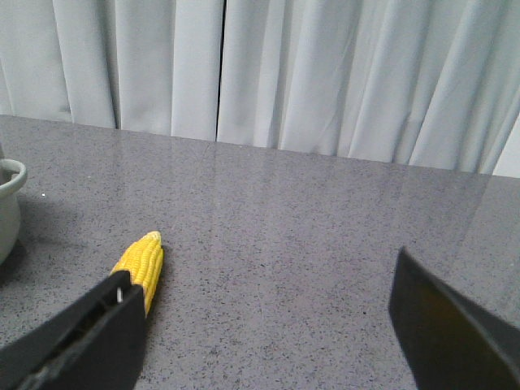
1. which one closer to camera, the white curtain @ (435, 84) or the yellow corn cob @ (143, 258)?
the yellow corn cob
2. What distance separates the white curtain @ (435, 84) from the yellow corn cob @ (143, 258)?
61.9 centimetres
